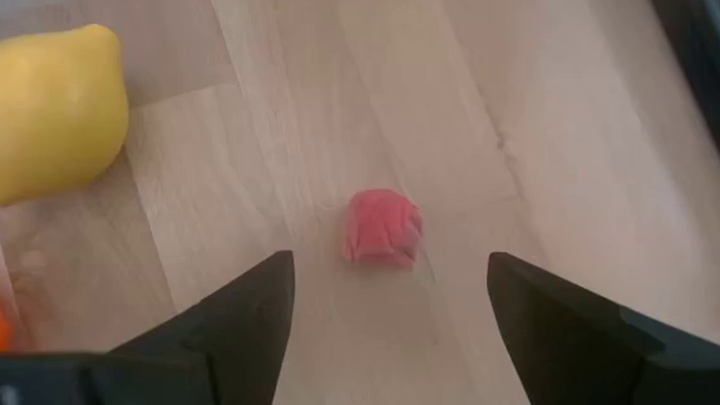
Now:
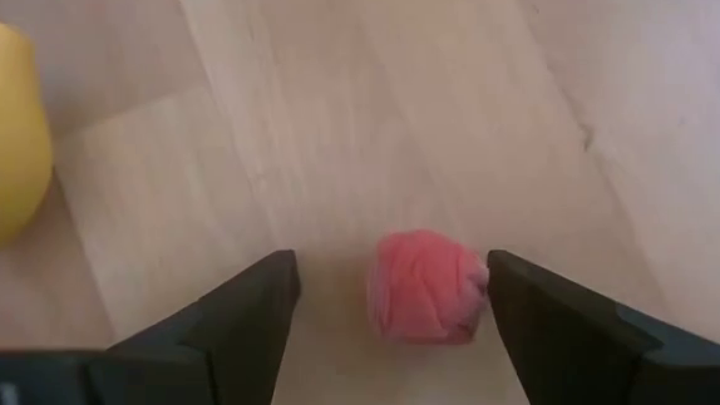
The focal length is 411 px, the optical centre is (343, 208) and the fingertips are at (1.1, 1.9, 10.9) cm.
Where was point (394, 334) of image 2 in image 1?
[360, 253]
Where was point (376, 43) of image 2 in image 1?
[359, 61]
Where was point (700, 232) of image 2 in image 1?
[573, 211]
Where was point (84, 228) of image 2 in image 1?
[139, 177]
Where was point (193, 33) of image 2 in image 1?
[227, 42]
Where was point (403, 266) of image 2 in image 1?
[367, 211]
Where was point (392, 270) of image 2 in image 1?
[360, 213]
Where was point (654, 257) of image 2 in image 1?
[540, 226]
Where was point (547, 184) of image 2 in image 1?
[470, 171]
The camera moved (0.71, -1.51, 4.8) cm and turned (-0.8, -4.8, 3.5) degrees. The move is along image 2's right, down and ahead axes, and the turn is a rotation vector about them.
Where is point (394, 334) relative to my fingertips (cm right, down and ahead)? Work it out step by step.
Same point in image 1: (360, 253)
Lens distortion: small
Corrected for the turn = (360, 253) rotated by (0.8, 4.8, -3.5) degrees = (397, 245)
Parallax in y = 245 - 334 = -89 px
Pixels from centre = 245 - 208 = 37 px
Depth = (focal length * move down - pixels from centre * move ahead) / parallax = (411 * (-1.51) - 37 * 4.8) / (-89) = (-620.61 - 177.6) / (-89) = -798.21 / (-89) = 9.0 cm
Right of the camera = (x - centre x) * depth / focal length = (394 - 343) * 9.0 / 411 = 1.1 cm
Down from the camera = (y - centre y) * depth / focal length = (334 - 208) * 9.0 / 411 = 2.8 cm
Offset = (right, down, depth) - fingertips = (1.1, 2.8, 9.0) - (1.1, 1.9, 10.9) = (0.0, 0.9, -1.9) cm
Between the fingers? yes
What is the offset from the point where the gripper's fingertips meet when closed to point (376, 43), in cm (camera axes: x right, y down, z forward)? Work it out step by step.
Same point in image 1: (359, 61)
Lens distortion: small
Corrected for the turn = (359, 61) rotated by (0.8, 4.8, -3.5) degrees = (385, 52)
Parallax in x = 385 - 376 = 9 px, too small to triangulate
Depth by eye: about 12.6 cm
Right of the camera = (x - centre x) * depth / focal length = (376 - 343) * 12.6 / 411 = 1.0 cm
Down from the camera = (y - centre y) * depth / focal length = (43 - 208) * 12.6 / 411 = -5.1 cm
Offset = (right, down, depth) - fingertips = (1.0, -5.1, 12.6) - (1.1, 1.9, 10.9) = (-0.1, -7.0, 1.7) cm
Between the fingers? no
